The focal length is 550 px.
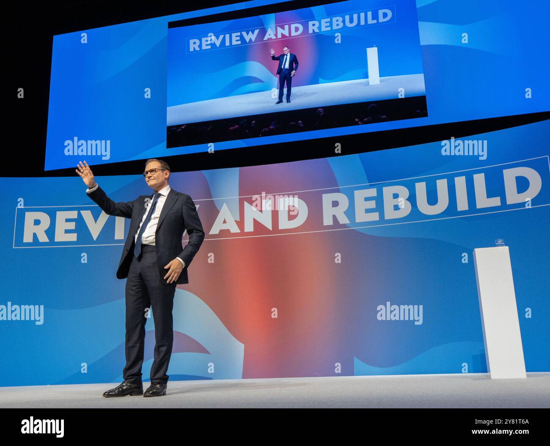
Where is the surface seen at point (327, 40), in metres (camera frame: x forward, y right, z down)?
(4.94, 0.47, -1.65)

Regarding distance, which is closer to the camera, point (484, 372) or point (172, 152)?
point (484, 372)

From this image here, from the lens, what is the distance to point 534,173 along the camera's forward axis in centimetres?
424

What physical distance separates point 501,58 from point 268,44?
2.05m

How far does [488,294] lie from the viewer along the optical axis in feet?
11.9

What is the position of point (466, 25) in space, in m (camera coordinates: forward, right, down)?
(4.70, 1.65, -1.70)

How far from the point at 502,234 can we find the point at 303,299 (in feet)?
5.47

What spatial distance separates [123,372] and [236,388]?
2.52ft

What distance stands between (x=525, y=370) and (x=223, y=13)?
4.06m

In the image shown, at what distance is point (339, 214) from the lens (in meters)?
4.66

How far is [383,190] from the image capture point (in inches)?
182

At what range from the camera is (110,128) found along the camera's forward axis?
521 centimetres

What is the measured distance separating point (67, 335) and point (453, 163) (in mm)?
3556

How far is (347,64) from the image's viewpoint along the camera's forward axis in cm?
485

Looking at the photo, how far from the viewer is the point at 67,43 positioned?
18.1 feet

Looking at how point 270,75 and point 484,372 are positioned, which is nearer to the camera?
point 484,372

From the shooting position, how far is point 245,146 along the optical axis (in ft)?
16.2

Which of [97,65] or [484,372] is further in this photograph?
[97,65]

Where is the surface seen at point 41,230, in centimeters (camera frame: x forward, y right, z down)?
(483, -206, 7)

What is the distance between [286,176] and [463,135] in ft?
5.14

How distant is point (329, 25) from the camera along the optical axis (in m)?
4.95
